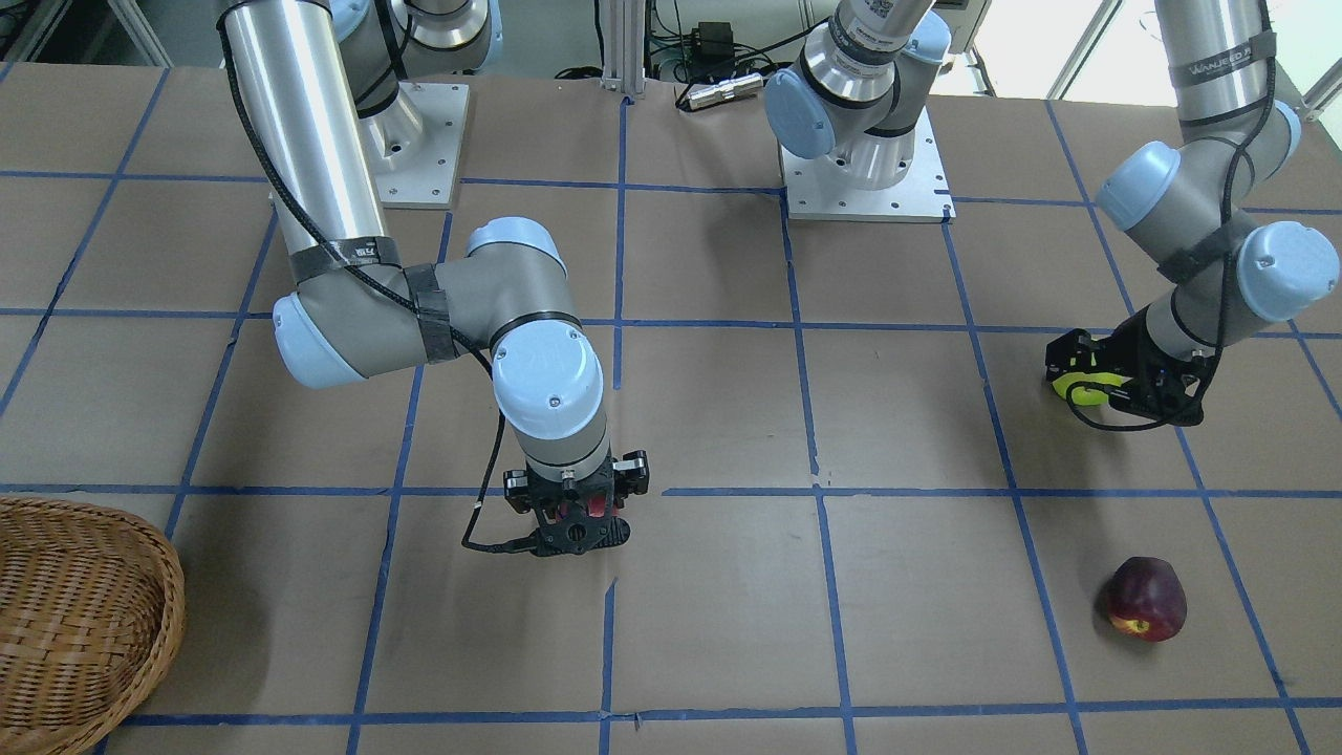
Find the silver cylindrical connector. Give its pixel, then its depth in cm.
(736, 88), 117.5 cm
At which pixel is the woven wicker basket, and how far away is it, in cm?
(92, 600), 74.6 cm
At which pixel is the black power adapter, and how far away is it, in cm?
(711, 58), 225.6 cm
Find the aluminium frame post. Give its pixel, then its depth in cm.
(624, 21), 109.1 cm
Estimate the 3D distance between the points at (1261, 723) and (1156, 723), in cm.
11.6
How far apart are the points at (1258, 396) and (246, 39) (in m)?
1.185
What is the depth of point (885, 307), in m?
1.004
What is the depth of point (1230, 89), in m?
0.670
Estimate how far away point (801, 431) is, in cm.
90.3
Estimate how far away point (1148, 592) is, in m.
0.752
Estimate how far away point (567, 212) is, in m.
1.056
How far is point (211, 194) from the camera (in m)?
1.050
